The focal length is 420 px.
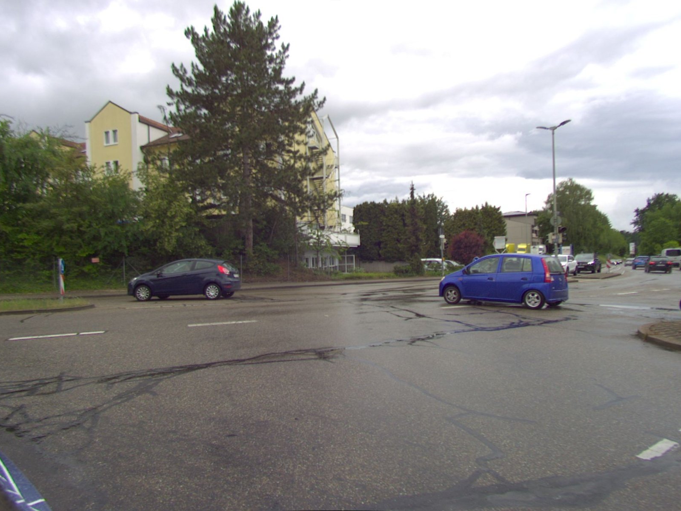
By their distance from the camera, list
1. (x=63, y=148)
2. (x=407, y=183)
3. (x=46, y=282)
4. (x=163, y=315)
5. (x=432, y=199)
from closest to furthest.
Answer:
(x=163, y=315), (x=46, y=282), (x=63, y=148), (x=407, y=183), (x=432, y=199)

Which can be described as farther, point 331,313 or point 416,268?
point 416,268

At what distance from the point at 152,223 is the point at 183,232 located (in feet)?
11.6

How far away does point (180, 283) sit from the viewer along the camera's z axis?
1456cm

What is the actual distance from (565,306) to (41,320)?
11.5 metres

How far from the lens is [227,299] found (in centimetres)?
1243

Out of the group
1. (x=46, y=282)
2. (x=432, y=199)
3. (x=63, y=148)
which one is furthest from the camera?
(x=432, y=199)

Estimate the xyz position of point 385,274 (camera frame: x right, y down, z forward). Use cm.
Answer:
(320, 133, 2999)

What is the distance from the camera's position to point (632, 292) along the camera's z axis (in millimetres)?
12911

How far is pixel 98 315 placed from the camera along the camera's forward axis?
932 cm

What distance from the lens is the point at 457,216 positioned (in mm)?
50498

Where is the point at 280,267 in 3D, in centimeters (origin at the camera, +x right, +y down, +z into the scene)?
(-371, 72, 2611)

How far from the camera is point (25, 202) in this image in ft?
62.7

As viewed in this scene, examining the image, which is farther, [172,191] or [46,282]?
[172,191]

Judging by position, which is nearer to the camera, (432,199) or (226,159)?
(226,159)

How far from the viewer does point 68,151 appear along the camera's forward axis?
19.8 meters

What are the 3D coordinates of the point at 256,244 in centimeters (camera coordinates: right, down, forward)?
(-502, -66, 2529)

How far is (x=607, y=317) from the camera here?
8.02 m

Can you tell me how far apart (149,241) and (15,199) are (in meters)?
6.34

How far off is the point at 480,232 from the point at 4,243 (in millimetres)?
33913

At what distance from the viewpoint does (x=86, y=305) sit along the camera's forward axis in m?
11.2

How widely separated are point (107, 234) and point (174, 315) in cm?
1422

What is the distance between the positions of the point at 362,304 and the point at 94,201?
17.4 m
